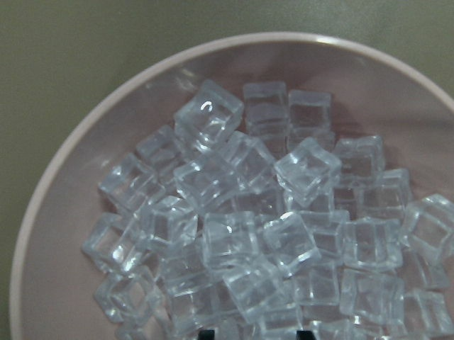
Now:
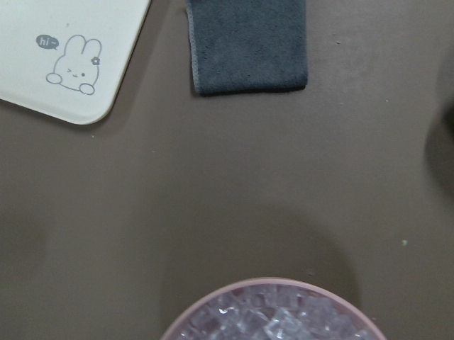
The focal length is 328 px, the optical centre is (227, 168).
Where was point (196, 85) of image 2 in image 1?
out of view
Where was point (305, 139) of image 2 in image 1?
out of view
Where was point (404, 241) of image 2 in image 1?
out of view
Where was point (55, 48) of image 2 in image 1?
out of view
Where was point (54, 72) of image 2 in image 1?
out of view
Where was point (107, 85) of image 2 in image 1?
out of view
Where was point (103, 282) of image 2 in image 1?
out of view
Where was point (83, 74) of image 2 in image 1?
out of view
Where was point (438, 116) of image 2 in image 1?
out of view
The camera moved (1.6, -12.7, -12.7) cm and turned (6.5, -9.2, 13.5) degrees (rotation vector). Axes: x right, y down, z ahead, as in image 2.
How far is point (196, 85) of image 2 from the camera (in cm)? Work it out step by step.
In image 1: out of view, so can't triangulate
Depth ≈ 34.9 cm
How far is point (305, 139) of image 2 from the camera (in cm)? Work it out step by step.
In image 1: out of view, so can't triangulate
Depth ≈ 35.0 cm
